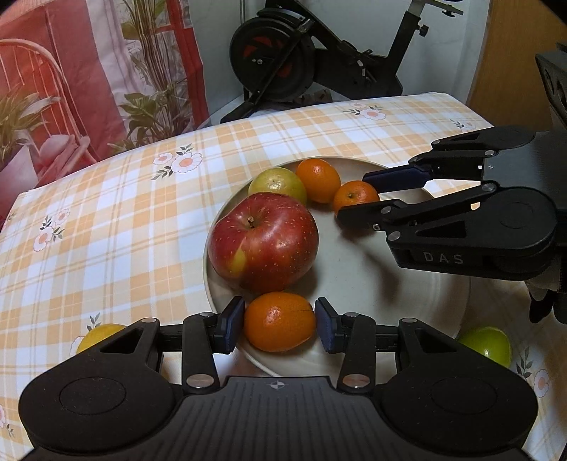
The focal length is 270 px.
width of the red apple in scene (cm)	6
the red apple depth from viewpoint (cm)	14
estimated depth of the pale plate (cm)	19
line length the green fruit near [278, 179] to the pale plate near [355, 271] (cm)	9
